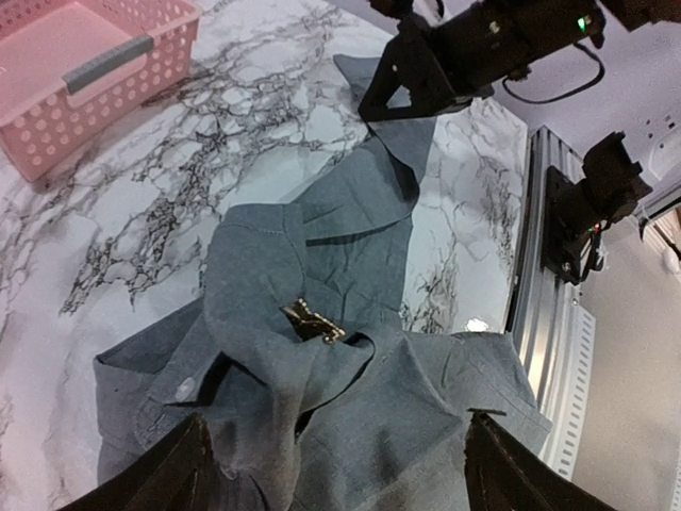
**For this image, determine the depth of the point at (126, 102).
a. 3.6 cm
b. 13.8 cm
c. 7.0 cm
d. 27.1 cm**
d

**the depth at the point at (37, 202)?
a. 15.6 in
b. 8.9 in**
b

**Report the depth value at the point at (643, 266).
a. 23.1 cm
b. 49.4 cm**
b

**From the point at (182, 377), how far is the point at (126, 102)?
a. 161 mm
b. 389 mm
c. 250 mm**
c

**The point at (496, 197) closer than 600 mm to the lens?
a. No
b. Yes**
b

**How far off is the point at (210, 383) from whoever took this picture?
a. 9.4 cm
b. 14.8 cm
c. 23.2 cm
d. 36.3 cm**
b

